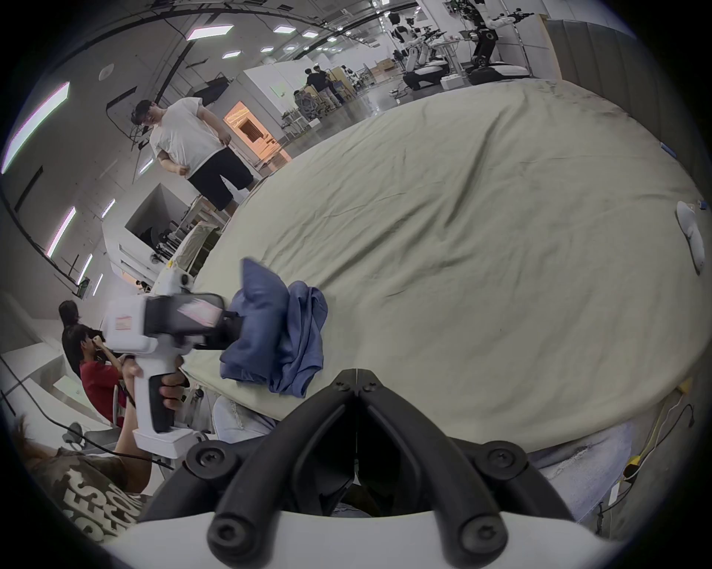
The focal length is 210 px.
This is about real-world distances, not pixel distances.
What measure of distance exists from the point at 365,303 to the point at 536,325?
19.7 centimetres

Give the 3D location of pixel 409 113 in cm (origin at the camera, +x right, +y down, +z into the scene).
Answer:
(20.2, -64.1, 60.3)

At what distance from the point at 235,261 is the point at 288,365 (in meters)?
0.511

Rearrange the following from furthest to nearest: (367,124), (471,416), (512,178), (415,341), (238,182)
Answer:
1. (238,182)
2. (367,124)
3. (512,178)
4. (415,341)
5. (471,416)

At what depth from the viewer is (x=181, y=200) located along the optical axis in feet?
15.354

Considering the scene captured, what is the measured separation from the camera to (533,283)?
168 mm

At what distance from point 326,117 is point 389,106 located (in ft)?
10.626

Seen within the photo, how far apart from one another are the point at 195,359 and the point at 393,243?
22.83 inches

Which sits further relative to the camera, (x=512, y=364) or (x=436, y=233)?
(x=436, y=233)

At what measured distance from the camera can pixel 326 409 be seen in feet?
0.246

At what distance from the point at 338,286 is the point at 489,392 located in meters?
0.235

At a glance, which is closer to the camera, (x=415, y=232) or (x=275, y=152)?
(x=415, y=232)

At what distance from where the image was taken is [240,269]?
1.819 feet

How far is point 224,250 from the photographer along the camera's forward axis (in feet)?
2.598

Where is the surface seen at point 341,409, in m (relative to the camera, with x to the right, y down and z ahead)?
(-0.006, 0.052, 0.078)

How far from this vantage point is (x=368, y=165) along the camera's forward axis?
1.597ft

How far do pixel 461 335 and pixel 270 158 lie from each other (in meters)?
6.859

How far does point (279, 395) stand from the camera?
257mm

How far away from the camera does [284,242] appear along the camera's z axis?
0.479 meters

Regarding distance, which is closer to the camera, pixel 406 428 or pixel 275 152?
pixel 406 428

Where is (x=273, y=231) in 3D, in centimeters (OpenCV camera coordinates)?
(-23.4, -15.1, 55.9)

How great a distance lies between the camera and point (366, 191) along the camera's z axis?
41.7cm

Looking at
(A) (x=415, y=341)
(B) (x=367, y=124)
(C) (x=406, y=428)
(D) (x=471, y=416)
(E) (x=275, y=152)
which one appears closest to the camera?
(C) (x=406, y=428)
